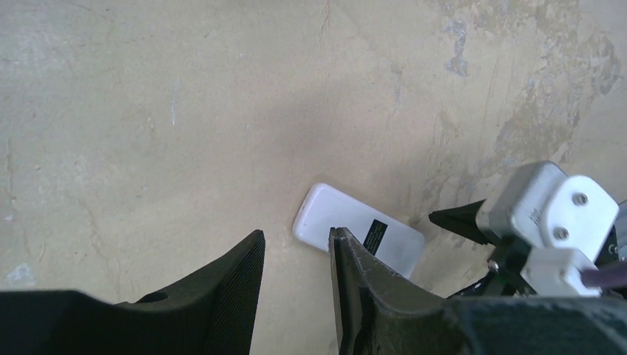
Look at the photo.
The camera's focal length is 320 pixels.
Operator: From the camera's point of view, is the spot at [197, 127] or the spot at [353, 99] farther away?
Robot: spot at [353, 99]
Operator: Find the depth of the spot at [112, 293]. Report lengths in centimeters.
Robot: 23.9
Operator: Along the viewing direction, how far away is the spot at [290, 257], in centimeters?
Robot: 28.7
